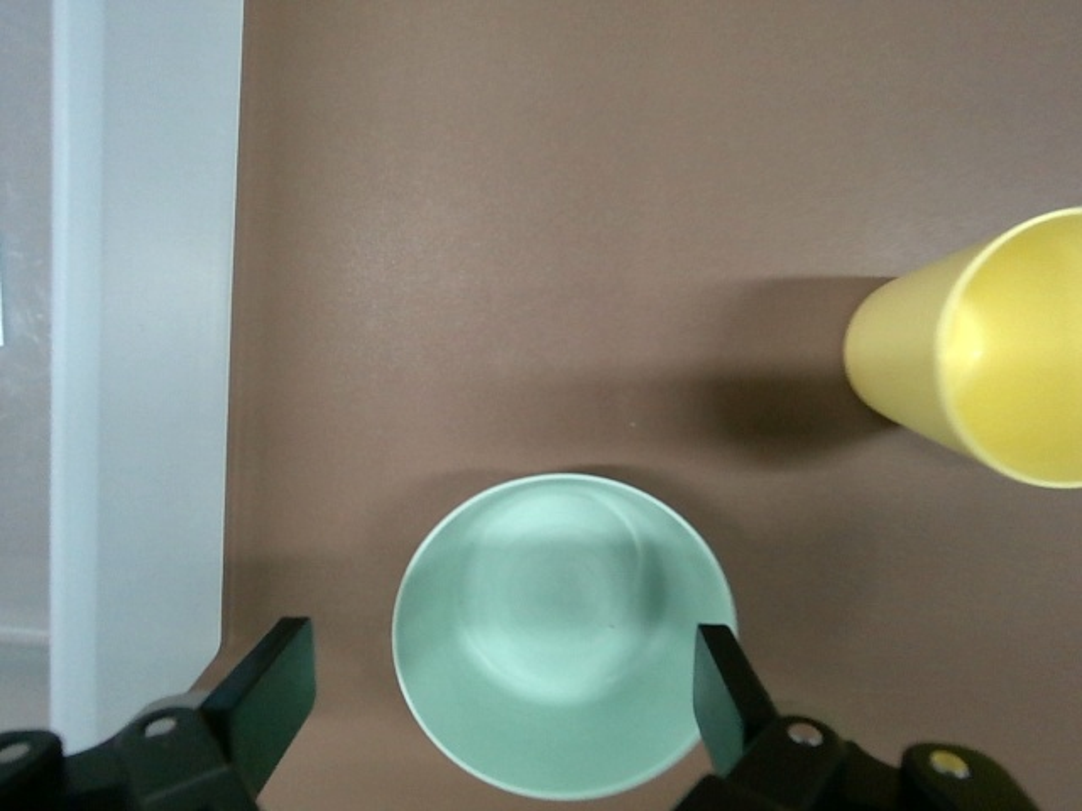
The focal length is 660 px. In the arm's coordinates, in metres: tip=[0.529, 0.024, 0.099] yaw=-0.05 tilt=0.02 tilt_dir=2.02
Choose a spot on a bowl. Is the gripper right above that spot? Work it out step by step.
Bowl: pixel (550, 607)
Going straight down, the gripper lands at: (523, 550)
Offset right in the picture: about 0.010 m
Offset up in the picture: about -0.025 m
Picture right, in the arm's axes = (cos(yaw), sin(yaw)) = (cos(-0.05), sin(-0.05)) = (0.999, -0.050)
Picture up, in the arm's axes = (-sin(yaw), cos(yaw)) = (0.050, 0.999)
Move = offset right * picture right + offset up * picture up = 0.010 * (0.999, -0.050) + (-0.025) * (0.050, 0.999) = (0.009, -0.025) m
Goal = tip + move = (0.529, 0.024) + (0.009, -0.025) = (0.538, -0.001) m
Length of the move = sqrt(0.009^2 + (-0.025)^2) = 0.027 m
Lined up (within 0.02 m)? 0.027 >= 0.02, so no
